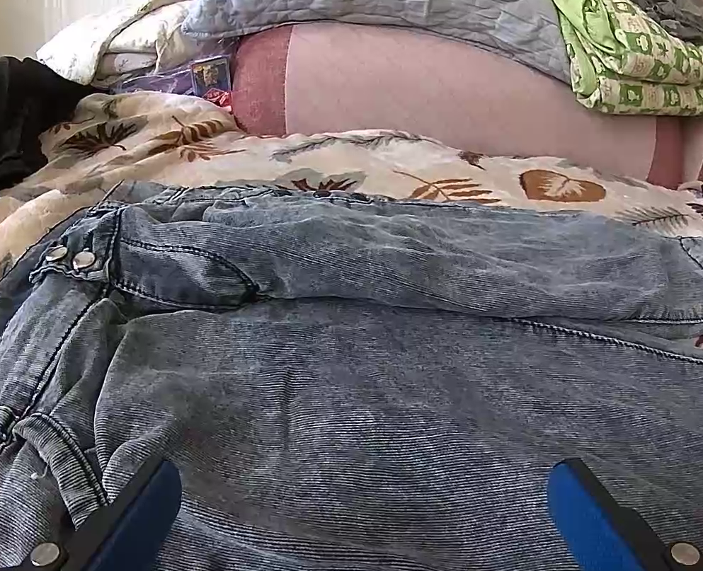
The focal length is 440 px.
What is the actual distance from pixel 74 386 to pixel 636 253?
350 mm

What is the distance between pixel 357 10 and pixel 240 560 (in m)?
0.67

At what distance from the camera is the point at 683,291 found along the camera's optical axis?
271 mm

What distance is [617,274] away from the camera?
265mm

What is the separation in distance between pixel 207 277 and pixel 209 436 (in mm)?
99

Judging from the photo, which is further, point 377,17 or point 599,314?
point 377,17

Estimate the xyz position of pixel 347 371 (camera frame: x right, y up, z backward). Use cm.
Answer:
(-0.2, -4.0, -20.1)

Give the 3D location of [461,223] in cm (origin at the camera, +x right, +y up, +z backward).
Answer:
(8.9, 5.1, -34.4)

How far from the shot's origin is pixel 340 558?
0.12 m

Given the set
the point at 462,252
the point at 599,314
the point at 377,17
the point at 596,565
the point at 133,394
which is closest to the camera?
the point at 596,565

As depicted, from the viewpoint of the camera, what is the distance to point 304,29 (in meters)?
0.59

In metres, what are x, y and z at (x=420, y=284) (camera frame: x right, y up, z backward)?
(0.038, 0.001, -0.237)

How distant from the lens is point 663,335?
245 millimetres

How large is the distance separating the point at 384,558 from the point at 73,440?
0.12m

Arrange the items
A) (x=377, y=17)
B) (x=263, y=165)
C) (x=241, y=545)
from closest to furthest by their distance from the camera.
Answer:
(x=241, y=545)
(x=263, y=165)
(x=377, y=17)

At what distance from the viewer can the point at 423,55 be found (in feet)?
1.90

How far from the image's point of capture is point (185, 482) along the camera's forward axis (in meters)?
0.13

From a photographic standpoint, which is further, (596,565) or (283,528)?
(283,528)

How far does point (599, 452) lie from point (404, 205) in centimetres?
26.0

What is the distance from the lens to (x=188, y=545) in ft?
0.38

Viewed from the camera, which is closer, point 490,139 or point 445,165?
point 445,165

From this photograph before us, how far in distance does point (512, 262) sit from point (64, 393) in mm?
267

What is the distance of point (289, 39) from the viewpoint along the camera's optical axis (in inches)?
23.11
